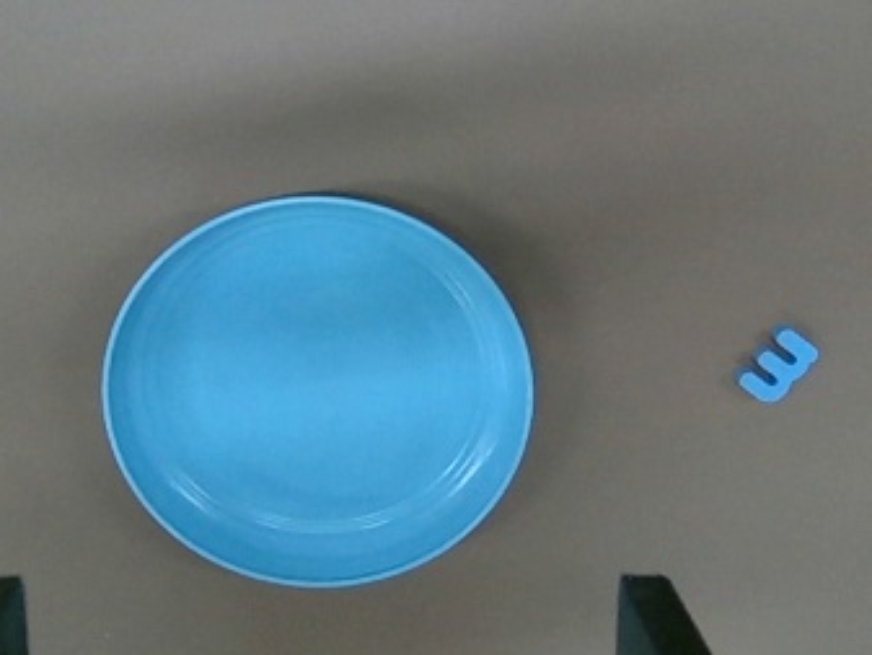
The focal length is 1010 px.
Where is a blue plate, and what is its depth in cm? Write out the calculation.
Pixel: (319, 389)
Edges: (172, 246), (461, 535)
Apparent span = sqrt((461 - 172)^2 + (535 - 246)^2) = 409 px
Physical span: about 19.6 cm
Depth = focal length * physical span / apparent span = 1010 * 19.6 / 409 = 48.4 cm
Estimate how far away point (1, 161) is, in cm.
45.3
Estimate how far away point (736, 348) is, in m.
0.486
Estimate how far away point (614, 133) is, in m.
0.456
